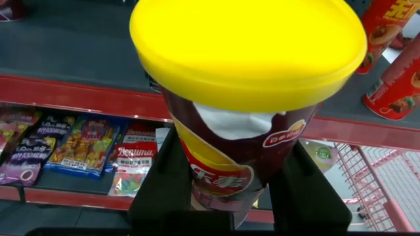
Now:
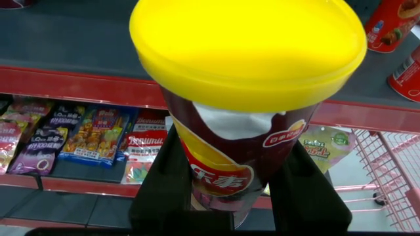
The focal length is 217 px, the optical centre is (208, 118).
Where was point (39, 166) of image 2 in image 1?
[23, 177]
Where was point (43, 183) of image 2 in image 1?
[26, 194]
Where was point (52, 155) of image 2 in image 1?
[38, 165]
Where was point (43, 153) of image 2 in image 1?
[28, 163]
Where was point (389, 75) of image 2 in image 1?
[363, 95]
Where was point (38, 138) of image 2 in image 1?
[23, 148]
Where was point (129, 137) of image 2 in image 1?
[119, 149]
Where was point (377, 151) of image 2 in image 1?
[358, 164]
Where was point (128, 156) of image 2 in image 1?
[117, 167]
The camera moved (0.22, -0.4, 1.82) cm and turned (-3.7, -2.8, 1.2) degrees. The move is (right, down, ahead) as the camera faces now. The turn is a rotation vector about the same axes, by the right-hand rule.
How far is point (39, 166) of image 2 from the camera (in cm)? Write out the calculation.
In image 1: (23, 177)
Lens distortion: small
Corrected for the turn = (23, 177) rotated by (3.7, 2.8, -1.2) degrees = (44, 164)
Parallax in x = 44 - 39 = 5 px, too small to triangulate
Depth by eye ≈ 63.2 cm
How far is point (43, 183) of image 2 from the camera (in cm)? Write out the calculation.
In image 1: (26, 194)
Lens distortion: small
Corrected for the turn = (26, 194) rotated by (3.7, 2.8, -1.2) degrees = (48, 180)
Parallax in x = 48 - 43 = 5 px, too small to triangulate
Depth by eye ≈ 63.8 cm
